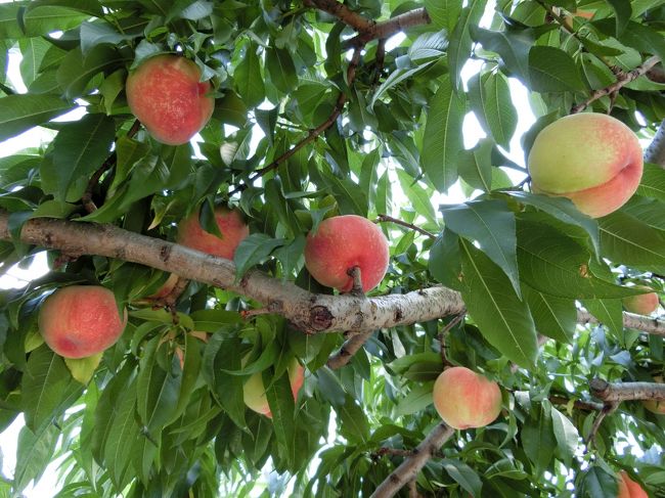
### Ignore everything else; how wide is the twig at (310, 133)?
It measures about 0.3 inches.

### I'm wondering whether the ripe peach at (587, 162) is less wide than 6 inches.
Yes.

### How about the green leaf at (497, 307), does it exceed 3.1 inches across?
No.

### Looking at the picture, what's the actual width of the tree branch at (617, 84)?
It's about 0.5 inches across.

